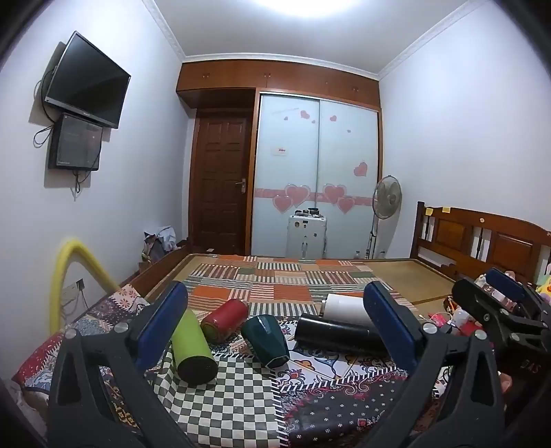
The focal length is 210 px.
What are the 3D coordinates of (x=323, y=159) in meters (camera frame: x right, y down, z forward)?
(0.544, -0.714, 2.296)

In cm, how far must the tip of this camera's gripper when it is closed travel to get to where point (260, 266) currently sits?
127.2

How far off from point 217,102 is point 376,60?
7.092 feet

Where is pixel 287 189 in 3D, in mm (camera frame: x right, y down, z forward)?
(123, -365, 2335)

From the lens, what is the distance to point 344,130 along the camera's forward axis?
2.251 m

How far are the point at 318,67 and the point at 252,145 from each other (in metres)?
1.350

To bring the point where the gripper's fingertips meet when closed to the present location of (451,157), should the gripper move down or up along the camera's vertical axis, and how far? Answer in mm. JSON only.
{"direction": "up", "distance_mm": 536}

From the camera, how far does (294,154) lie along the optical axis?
7.490 ft

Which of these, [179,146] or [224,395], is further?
[179,146]

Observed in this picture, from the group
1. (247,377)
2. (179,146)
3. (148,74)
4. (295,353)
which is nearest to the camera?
(247,377)

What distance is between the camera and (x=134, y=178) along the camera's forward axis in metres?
1.561

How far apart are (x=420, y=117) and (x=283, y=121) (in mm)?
1484

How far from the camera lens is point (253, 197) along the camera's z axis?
7.659 ft

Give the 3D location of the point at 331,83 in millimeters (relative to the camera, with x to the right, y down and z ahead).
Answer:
(673, -1690, 2123)

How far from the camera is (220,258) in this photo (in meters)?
1.461

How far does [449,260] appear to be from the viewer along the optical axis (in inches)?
46.60

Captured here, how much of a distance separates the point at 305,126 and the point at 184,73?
169.8cm

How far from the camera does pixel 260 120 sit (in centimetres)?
220.8

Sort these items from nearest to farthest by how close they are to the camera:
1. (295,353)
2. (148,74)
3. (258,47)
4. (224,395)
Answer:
1. (224,395)
2. (295,353)
3. (148,74)
4. (258,47)

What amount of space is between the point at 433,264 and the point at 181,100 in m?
3.349

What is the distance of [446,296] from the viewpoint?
872mm

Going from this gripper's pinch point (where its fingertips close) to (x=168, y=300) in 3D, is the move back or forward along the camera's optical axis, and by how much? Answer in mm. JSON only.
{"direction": "back", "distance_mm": 42}

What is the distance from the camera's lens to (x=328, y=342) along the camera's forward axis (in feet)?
1.123

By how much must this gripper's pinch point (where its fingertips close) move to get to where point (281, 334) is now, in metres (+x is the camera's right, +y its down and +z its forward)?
(0.010, 0.164, 0.208)

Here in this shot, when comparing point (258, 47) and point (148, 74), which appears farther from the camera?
point (258, 47)

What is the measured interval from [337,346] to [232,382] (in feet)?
0.654
